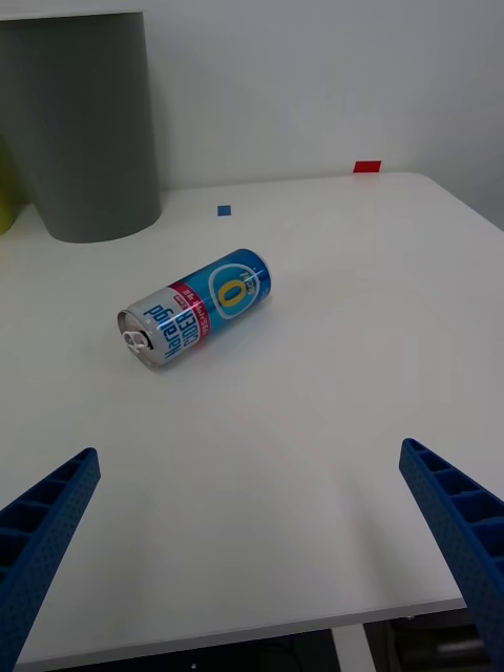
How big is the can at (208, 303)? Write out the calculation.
Real span: about 13.6 cm
Edge pixels: (127, 346), (268, 273)
Apparent span = sqrt((268 - 127)^2 + (346 - 273)^2) = 159 px
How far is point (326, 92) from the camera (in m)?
0.599
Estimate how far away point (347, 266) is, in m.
0.449
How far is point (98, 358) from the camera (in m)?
0.347
